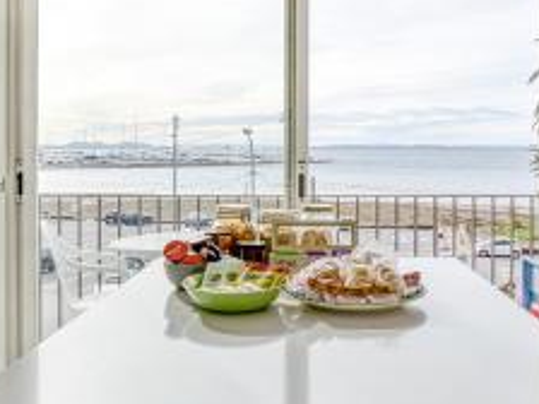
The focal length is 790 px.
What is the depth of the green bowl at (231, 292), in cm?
151.0
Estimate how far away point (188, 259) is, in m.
1.798
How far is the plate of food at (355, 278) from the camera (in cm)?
155.2
